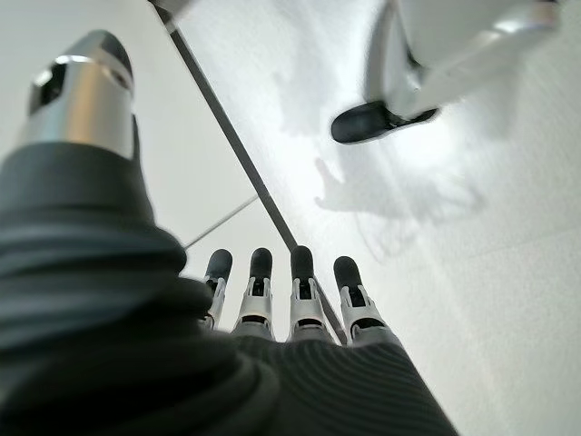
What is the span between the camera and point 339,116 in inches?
20.89

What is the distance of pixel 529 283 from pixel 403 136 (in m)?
0.347

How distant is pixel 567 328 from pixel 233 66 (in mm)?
779

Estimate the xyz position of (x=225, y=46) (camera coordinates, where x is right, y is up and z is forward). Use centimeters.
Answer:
(-8.8, 29.3, 55.8)

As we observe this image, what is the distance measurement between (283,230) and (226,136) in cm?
22.4

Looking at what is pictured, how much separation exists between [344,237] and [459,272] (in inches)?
8.48

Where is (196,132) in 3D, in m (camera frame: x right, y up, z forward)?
(-0.123, 0.111, 0.472)

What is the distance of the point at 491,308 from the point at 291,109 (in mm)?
530

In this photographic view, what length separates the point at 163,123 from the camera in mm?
410

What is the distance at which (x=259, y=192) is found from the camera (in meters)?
0.580

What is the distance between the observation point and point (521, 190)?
19.46 inches

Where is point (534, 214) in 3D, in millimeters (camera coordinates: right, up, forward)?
(444, -26, 499)

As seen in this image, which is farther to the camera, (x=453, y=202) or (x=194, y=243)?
(x=453, y=202)

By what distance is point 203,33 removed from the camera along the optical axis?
1.848 ft

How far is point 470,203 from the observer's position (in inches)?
20.41

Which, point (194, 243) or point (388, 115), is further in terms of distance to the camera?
point (388, 115)

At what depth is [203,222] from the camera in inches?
15.47

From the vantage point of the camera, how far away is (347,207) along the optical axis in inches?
22.60

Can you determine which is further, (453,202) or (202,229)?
(453,202)

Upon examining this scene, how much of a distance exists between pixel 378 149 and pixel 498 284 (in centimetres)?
33.2

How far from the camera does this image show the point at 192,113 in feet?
1.593
